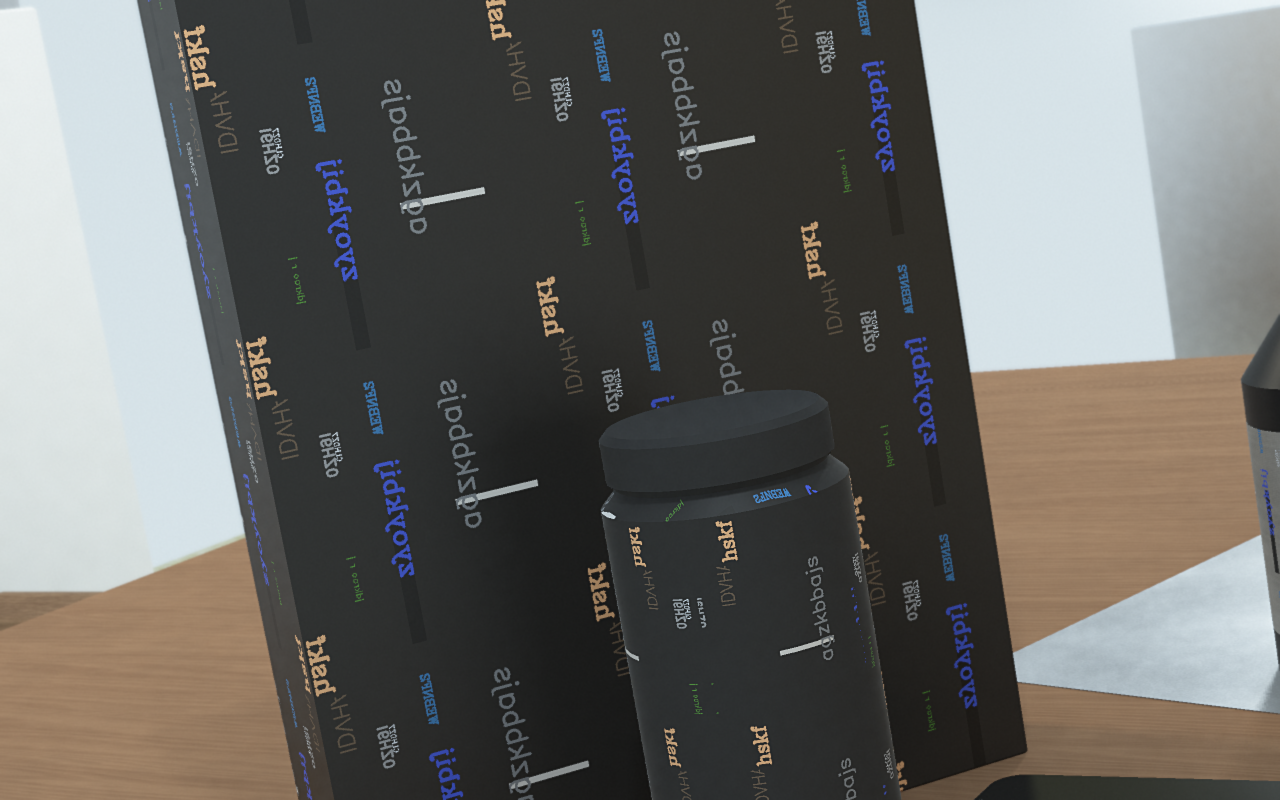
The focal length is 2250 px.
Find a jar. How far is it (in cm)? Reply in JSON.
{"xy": [745, 602], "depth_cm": 55.4}
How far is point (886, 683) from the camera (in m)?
0.69
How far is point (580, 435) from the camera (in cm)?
64.5
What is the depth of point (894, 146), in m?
0.68
